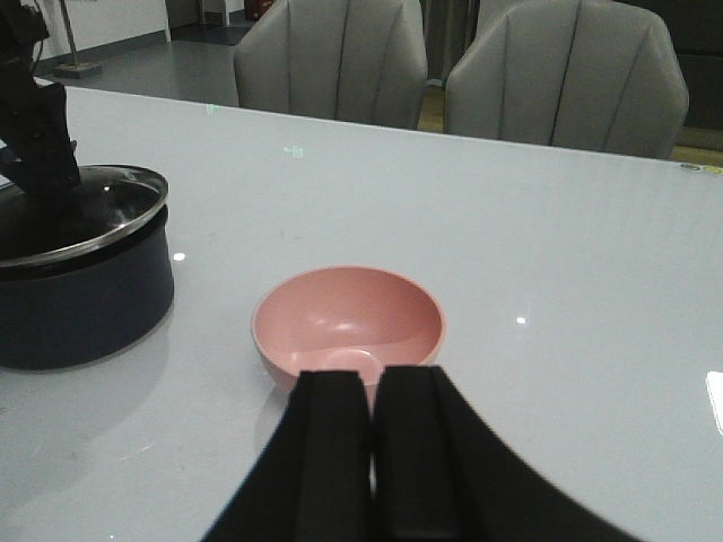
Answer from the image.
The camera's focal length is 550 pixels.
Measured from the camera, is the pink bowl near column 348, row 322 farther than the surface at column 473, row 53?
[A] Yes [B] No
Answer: B
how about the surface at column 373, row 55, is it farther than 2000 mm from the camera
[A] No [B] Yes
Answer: A
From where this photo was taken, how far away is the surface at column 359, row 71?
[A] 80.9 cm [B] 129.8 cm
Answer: B
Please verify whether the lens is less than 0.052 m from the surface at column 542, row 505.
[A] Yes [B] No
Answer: B
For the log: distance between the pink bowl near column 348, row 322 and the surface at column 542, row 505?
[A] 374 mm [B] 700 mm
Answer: A
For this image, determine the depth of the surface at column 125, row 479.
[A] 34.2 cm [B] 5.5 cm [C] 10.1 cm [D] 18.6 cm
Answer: A
